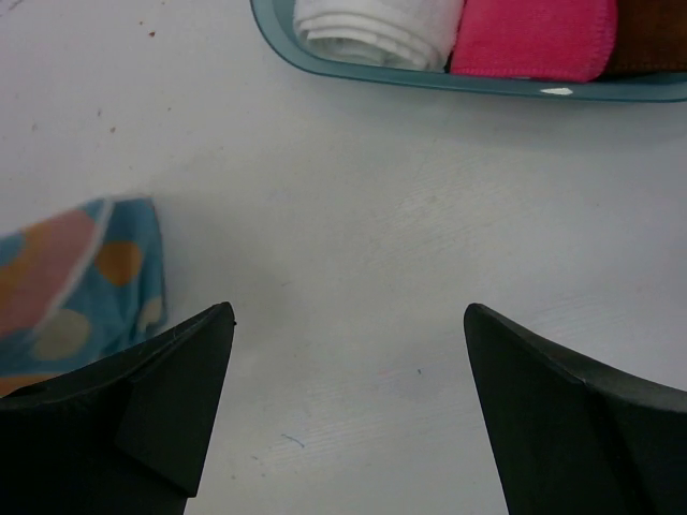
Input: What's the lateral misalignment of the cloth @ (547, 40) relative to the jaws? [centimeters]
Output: right: 12.3 cm
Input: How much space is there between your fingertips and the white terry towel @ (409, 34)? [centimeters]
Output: about 21.1 cm
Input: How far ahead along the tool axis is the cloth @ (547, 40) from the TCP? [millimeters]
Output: about 193 mm
